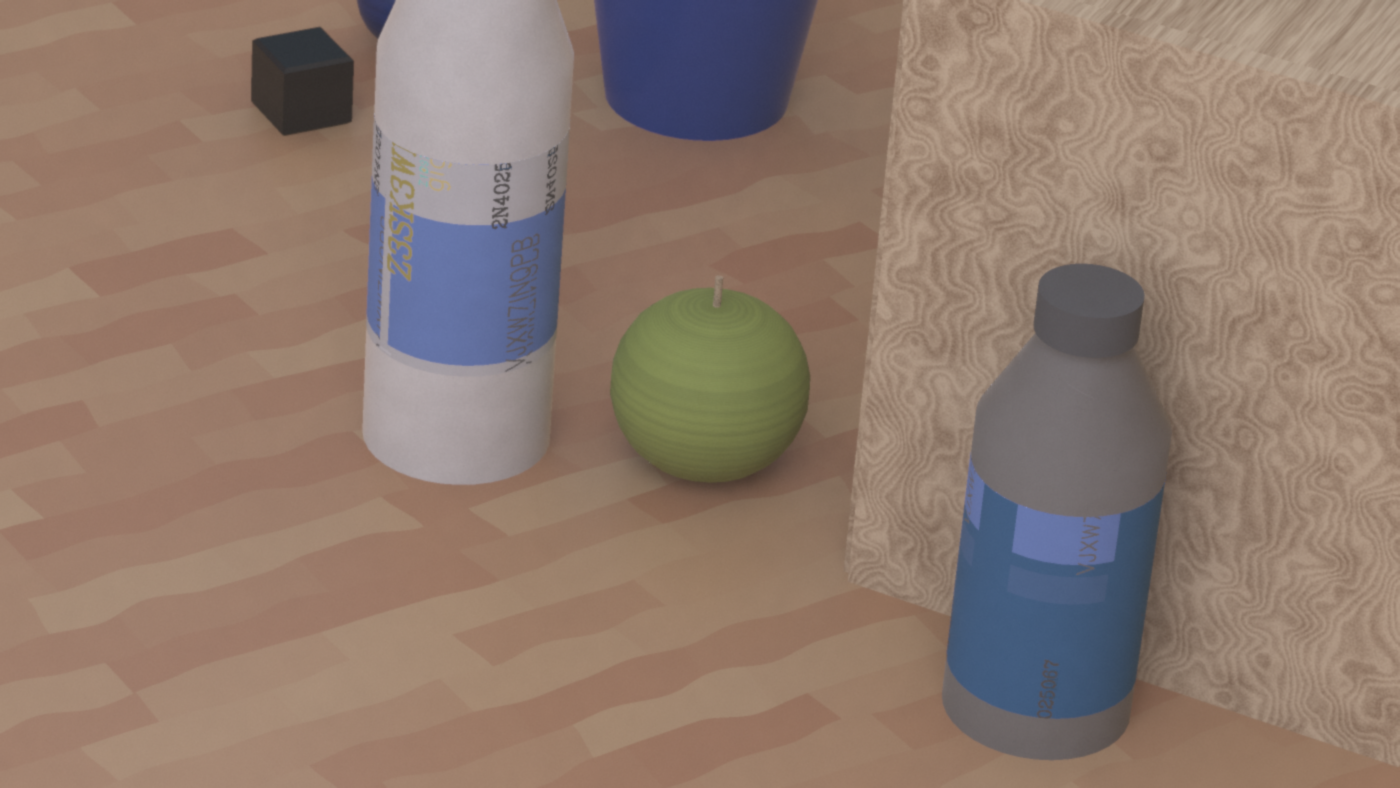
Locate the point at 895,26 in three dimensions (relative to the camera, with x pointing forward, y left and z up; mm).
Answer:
(1732, -74, 139)

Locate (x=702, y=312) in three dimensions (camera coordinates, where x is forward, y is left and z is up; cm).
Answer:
(142.9, -0.1, 2.5)

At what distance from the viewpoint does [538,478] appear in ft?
4.752

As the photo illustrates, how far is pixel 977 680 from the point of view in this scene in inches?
52.56

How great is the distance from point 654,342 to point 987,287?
13.2 cm

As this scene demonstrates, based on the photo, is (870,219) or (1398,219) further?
(870,219)

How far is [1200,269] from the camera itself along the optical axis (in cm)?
130.2

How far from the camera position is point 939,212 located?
1.334 metres

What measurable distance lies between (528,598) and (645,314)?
0.346 ft

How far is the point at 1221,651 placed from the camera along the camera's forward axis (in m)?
1.359

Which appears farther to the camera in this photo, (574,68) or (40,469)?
(574,68)

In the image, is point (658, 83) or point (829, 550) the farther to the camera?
point (658, 83)

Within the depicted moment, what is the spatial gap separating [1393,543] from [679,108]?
40.9 centimetres

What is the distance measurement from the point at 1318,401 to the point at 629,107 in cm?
41.2

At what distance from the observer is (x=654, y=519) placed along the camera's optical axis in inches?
56.42

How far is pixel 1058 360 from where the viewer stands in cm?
128.7

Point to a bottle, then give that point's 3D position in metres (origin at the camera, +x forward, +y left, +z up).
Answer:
[1059, 528], at (1.297, -0.102, -0.038)

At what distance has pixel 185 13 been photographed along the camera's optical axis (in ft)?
5.579
